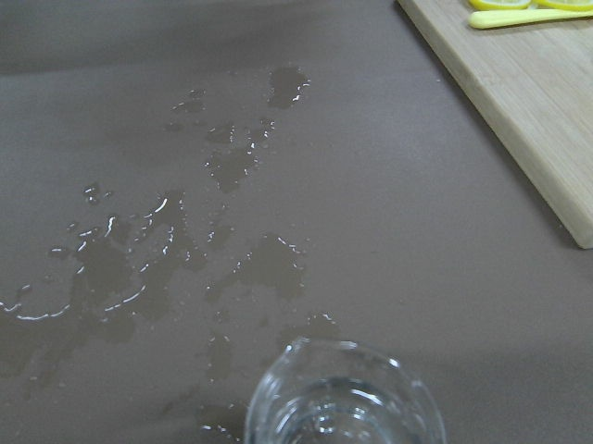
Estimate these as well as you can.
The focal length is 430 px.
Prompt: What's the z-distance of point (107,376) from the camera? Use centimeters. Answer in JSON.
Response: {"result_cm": 19.5}

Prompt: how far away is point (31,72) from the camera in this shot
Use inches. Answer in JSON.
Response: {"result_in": 14.2}

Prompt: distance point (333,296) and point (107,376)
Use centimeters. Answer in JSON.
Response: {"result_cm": 11.3}

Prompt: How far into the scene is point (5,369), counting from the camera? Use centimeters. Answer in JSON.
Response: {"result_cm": 19.7}

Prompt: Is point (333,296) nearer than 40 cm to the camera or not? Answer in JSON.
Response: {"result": true}

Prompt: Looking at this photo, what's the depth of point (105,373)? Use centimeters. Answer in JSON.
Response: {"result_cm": 19.6}

